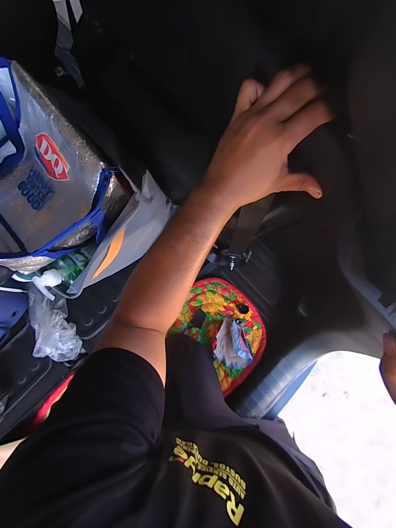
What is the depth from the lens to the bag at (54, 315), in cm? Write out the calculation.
Edges: (32, 284), (40, 357)
True size across the line of sight ≈ 19.6 cm
Apparent size = √((40 − 32)² + (357 − 284)²) = 73 px
Focal length ≈ 220 px
Depth = focal length × true size / apparent size = 220 × 19.6 / 73 = 59.1 cm
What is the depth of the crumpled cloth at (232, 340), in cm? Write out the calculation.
Edges: (231, 317), (231, 368)
True size across the line of sight ≈ 17.0 cm
Apparent size = 368 − 317 = 51 px
Depth = focal length × true size / apparent size = 220 × 17.0 / 51 = 73.3 cm
